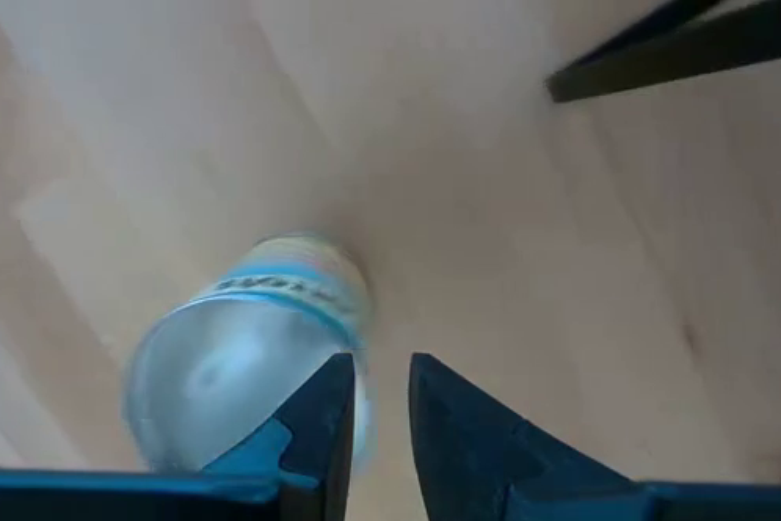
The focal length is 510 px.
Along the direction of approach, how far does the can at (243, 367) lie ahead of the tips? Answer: around 0.9in
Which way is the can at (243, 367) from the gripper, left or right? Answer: left
